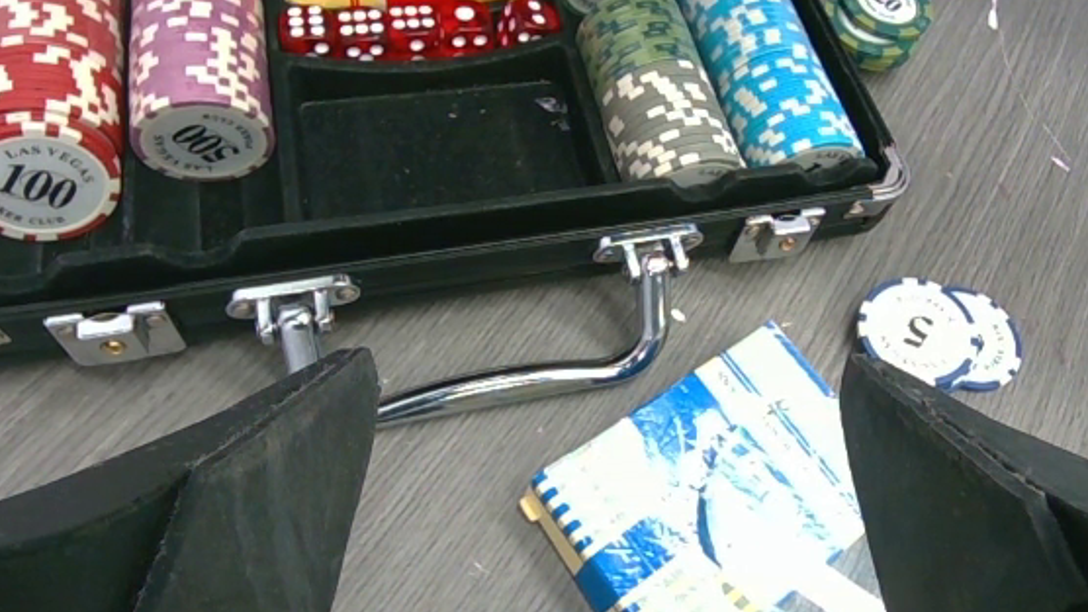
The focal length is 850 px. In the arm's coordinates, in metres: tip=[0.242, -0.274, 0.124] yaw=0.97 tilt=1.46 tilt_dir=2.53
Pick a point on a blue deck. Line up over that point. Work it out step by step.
Blue deck: pixel (703, 505)
Where the gripper would land: (565, 522)
Gap right in the picture ≈ 0.037 m
Gap up in the picture ≈ 0.006 m
Picture right, in the arm's axes = (cos(yaw), sin(yaw)) = (cos(0.97), sin(0.97)) = (0.565, 0.825)
Picture up, in the arm's axes = (-sin(yaw), cos(yaw)) = (-0.825, 0.565)
Move = gap right * picture right + gap up * picture up = 0.037 * (0.565, 0.825) + 0.006 * (-0.825, 0.565) = (0.016, 0.034) m
New position = tip + move = (0.242, -0.274) + (0.016, 0.034) = (0.258, -0.240) m
Length of the move = sqrt(0.016^2 + 0.034^2) = 0.038 m
Already lined up (within 0.02 m)? 0.038 >= 0.02, so no
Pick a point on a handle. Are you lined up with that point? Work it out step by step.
Handle: pixel (519, 374)
Where the gripper would land: (565, 522)
Gap right in the picture ≈ -0.015 m
Gap up in the picture ≈ 0.047 m
Picture right, in the arm's axes = (cos(yaw), sin(yaw)) = (cos(0.97), sin(0.97)) = (0.565, 0.825)
Picture up, in the arm's axes = (-sin(yaw), cos(yaw)) = (-0.825, 0.565)
Move = gap right * picture right + gap up * picture up = -0.015 * (0.565, 0.825) + 0.047 * (-0.825, 0.565) = (-0.047, 0.014) m
New position = tip + move = (0.242, -0.274) + (-0.047, 0.014) = (0.195, -0.260) m
Length of the move = sqrt((-0.047)^2 + 0.014^2) = 0.049 m
Lined up (within 0.02 m)? 0.049 >= 0.02, so no
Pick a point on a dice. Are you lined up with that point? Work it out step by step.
Dice: pixel (408, 22)
Where the gripper would land: (565, 522)
Gap right in the picture ≈ -0.063 m
Gap up in the picture ≈ 0.168 m
Picture right, in the arm's axes = (cos(yaw), sin(yaw)) = (cos(0.97), sin(0.97)) = (0.565, 0.825)
Picture up, in the arm's axes = (-sin(yaw), cos(yaw)) = (-0.825, 0.565)
Move = gap right * picture right + gap up * picture up = -0.063 * (0.565, 0.825) + 0.168 * (-0.825, 0.565) = (-0.174, 0.043) m
New position = tip + move = (0.242, -0.274) + (-0.174, 0.043) = (0.068, -0.231) m
Length of the move = sqrt((-0.174)^2 + 0.043^2) = 0.179 m
Lined up (within 0.02 m)? 0.179 >= 0.02, so no
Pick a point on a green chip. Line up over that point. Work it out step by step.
Green chip: pixel (877, 12)
Where the gripper would land: (565, 522)
Gap right in the picture ≈ 0.119 m
Gap up in the picture ≈ 0.212 m
Picture right, in the arm's axes = (cos(yaw), sin(yaw)) = (cos(0.97), sin(0.97)) = (0.565, 0.825)
Picture up, in the arm's axes = (-sin(yaw), cos(yaw)) = (-0.825, 0.565)
Move = gap right * picture right + gap up * picture up = 0.119 * (0.565, 0.825) + 0.212 * (-0.825, 0.565) = (-0.108, 0.218) m
New position = tip + move = (0.242, -0.274) + (-0.108, 0.218) = (0.134, -0.056) m
Length of the move = sqrt((-0.108)^2 + 0.218^2) = 0.243 m
Already lined up (within 0.02 m)? 0.243 >= 0.02, so no
